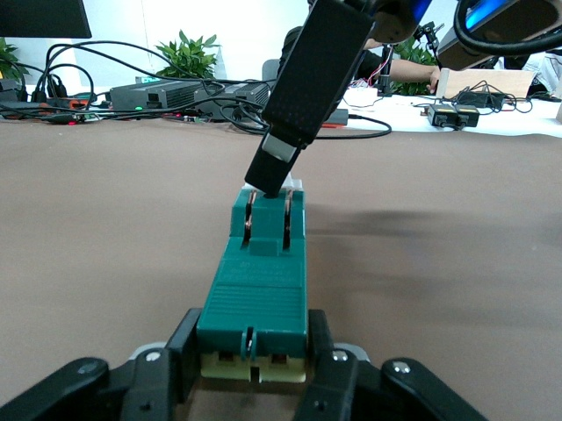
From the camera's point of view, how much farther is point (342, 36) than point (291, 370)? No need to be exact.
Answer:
1 inch
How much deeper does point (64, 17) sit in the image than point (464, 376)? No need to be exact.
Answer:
22 inches
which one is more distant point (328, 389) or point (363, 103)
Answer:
point (363, 103)
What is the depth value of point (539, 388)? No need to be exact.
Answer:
6 inches
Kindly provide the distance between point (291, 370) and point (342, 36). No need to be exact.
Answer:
6 inches
